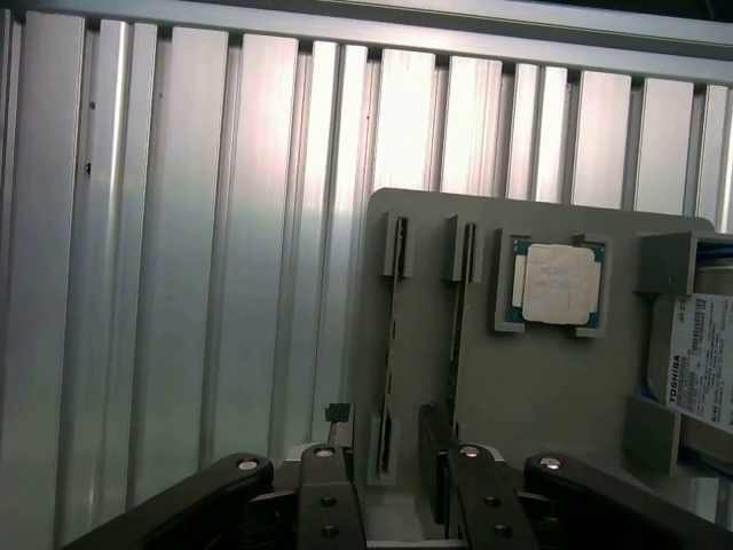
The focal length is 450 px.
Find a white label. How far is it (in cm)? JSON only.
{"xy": [701, 354], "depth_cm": 21.9}
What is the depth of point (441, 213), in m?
0.258
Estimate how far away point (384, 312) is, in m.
0.257
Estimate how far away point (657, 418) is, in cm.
23.8
